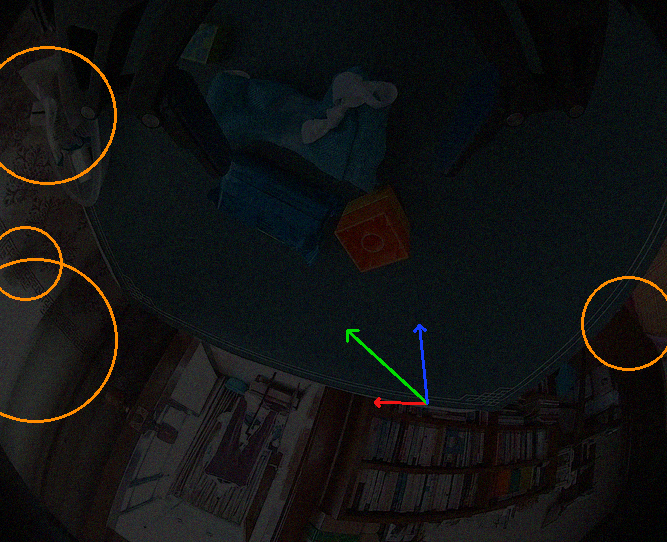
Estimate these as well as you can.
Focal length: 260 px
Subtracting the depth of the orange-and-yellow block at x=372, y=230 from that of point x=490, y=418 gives 86.5 cm.
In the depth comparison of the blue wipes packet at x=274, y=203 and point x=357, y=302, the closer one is the blue wipes packet at x=274, y=203.
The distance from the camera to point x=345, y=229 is 13.8 cm.
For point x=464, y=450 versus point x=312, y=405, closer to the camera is point x=464, y=450.
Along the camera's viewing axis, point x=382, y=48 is 10.7 cm out.
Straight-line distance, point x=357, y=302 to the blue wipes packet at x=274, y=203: 12.2 cm.
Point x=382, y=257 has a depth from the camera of 14.6 cm.
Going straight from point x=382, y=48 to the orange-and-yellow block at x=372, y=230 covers 10.4 cm.
